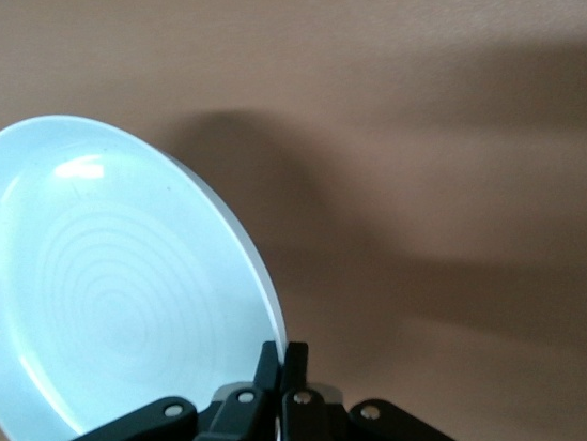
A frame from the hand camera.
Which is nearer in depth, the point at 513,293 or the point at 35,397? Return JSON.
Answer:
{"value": "point at 513,293"}
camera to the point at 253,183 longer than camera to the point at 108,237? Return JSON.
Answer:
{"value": true}
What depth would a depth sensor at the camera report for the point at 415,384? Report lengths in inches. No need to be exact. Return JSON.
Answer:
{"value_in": 9}
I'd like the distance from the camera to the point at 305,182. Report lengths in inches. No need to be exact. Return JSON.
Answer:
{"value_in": 8}
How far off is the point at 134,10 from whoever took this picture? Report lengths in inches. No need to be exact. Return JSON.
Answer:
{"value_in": 9}
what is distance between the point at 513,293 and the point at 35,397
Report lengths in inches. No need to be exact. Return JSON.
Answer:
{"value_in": 9}
